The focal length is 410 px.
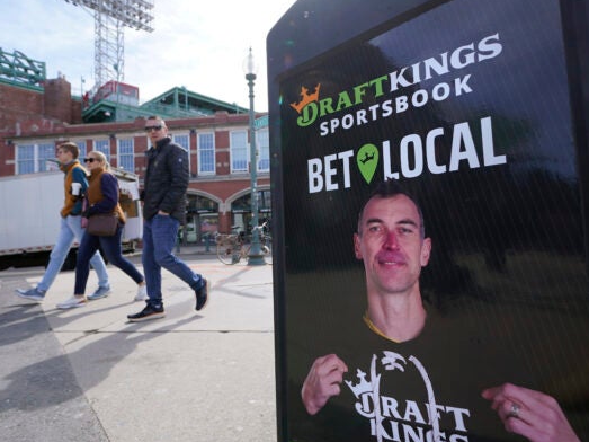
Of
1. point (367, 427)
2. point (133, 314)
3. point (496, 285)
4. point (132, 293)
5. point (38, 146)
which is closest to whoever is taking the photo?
point (496, 285)

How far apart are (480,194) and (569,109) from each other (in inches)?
8.4

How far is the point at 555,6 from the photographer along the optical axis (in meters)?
0.79

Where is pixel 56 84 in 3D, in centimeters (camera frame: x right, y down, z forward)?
(-1925, -1107, 3273)

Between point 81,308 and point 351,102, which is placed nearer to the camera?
point 351,102

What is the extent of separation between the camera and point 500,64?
0.86 m

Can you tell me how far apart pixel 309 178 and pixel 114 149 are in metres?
27.7

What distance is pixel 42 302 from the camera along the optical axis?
4.90m

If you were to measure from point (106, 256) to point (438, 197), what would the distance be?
413cm

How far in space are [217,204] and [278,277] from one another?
25.3 meters

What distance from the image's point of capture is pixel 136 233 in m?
14.4

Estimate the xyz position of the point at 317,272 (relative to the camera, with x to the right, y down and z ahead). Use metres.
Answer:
(0.06, 0.14, 1.15)

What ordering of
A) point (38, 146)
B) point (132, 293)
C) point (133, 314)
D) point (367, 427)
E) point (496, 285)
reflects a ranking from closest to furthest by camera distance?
point (496, 285) → point (367, 427) → point (133, 314) → point (132, 293) → point (38, 146)

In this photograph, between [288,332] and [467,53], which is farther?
[288,332]

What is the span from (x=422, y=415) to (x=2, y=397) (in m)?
2.15

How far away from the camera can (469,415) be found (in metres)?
0.89

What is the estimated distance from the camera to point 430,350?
939 millimetres

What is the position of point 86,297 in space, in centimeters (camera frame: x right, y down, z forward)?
(-246, 90, 480)

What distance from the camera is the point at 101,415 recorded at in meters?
1.84

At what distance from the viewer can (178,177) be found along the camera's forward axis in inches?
142

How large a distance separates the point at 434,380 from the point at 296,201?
584mm

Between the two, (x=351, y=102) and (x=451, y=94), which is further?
(x=351, y=102)

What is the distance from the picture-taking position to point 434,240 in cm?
94
